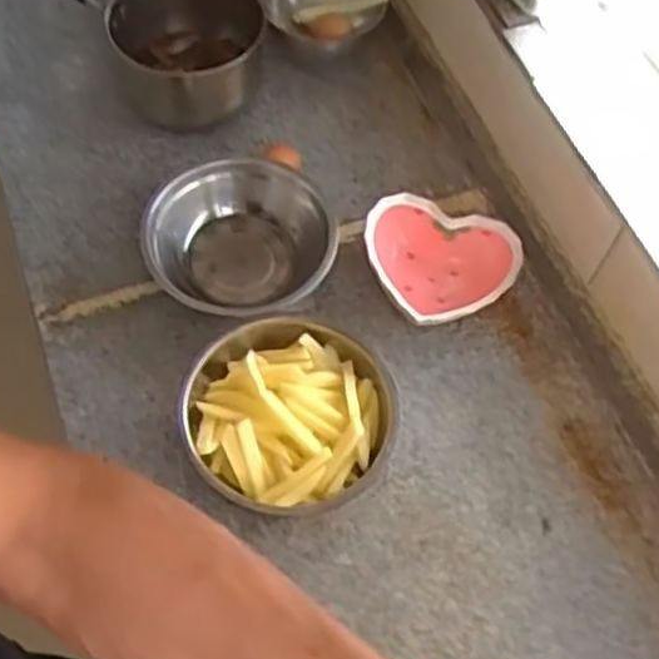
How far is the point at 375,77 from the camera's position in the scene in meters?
1.031

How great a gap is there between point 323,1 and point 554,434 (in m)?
0.555

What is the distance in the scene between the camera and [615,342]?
2.654 ft

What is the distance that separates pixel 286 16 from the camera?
102.6 centimetres

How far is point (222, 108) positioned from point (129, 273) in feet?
0.708

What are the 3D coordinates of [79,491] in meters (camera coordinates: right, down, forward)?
(-0.115, 0.074, 0.398)

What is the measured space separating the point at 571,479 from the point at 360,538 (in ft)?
0.638

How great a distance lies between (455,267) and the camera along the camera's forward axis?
0.880 m

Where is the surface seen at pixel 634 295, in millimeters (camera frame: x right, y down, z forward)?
(267, -30, 785)

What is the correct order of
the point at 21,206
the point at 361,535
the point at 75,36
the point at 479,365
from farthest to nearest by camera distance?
the point at 75,36, the point at 21,206, the point at 479,365, the point at 361,535

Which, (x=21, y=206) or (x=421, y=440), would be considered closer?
(x=421, y=440)

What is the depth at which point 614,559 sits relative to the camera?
0.753 m

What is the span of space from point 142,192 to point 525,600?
1.846ft

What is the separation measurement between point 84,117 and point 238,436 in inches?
18.92

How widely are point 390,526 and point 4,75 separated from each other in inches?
26.71

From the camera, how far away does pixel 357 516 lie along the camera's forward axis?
763mm

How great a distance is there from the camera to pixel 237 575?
0.402m

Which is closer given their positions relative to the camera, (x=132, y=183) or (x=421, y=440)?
(x=421, y=440)

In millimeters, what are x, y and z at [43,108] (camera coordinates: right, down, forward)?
(-334, -258, 1013)

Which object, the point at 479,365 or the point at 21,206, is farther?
the point at 21,206

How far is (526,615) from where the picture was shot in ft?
2.400

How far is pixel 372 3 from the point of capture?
0.987m

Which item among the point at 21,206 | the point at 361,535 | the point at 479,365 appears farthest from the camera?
the point at 21,206
